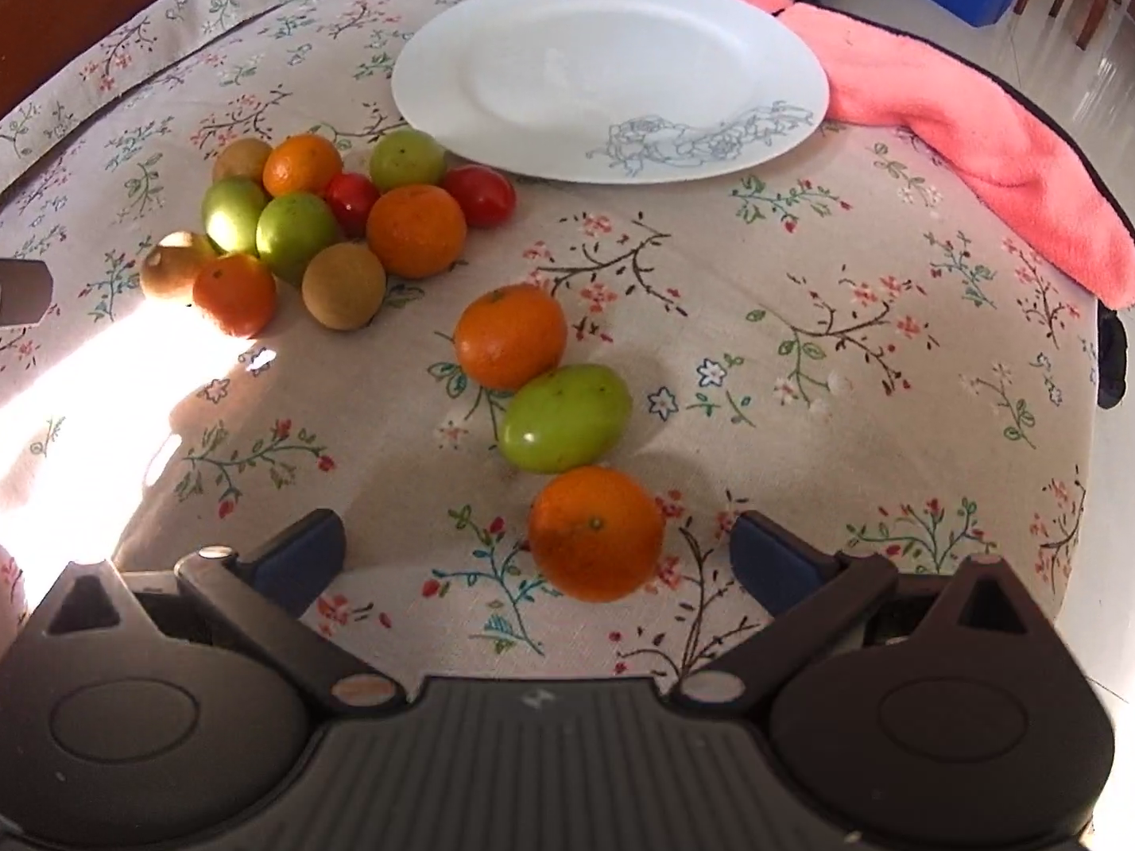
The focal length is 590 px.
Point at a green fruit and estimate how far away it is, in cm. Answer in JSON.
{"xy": [565, 418], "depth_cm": 14.6}
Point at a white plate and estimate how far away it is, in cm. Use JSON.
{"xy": [595, 77], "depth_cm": 25.4}
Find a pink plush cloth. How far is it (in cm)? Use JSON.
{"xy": [861, 67], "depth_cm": 23.0}
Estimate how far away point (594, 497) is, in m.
0.135
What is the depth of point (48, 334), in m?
0.194
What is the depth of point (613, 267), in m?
0.196
